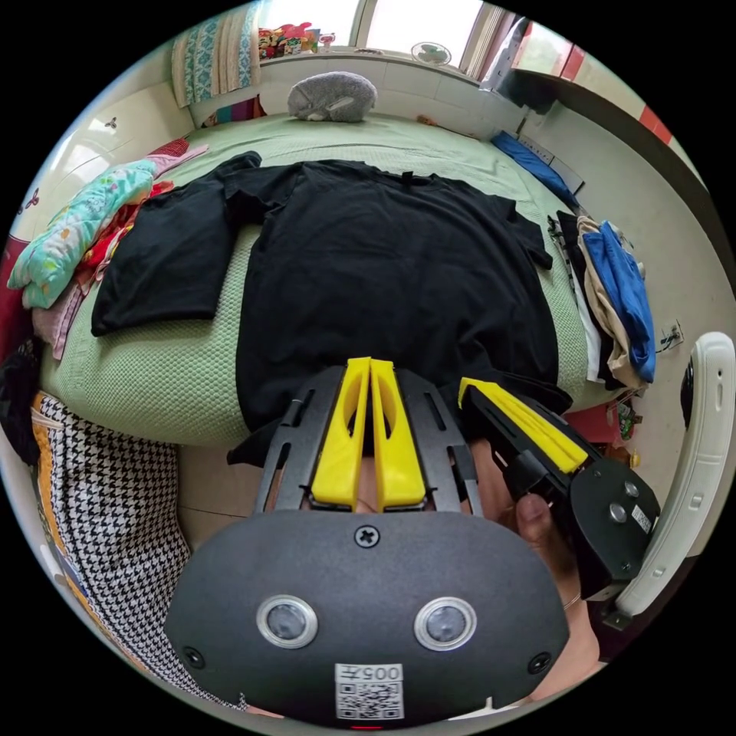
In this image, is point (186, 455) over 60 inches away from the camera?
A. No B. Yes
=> A
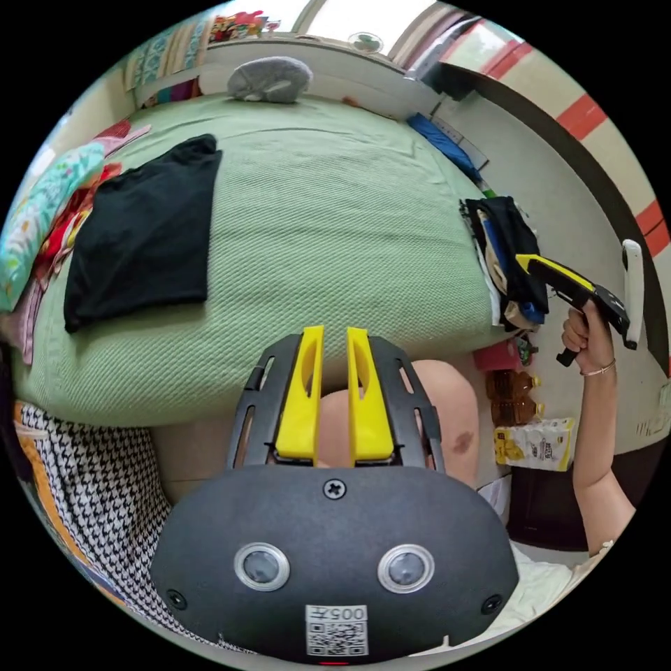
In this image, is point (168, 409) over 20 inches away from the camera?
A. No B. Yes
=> A
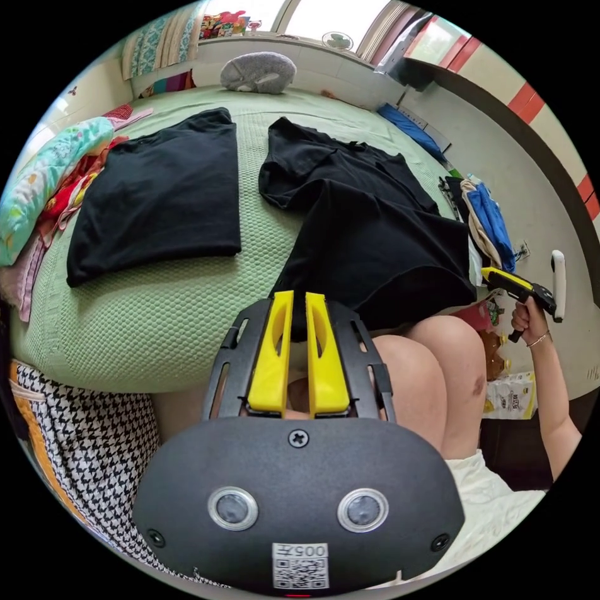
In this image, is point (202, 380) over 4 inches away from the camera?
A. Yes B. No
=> A
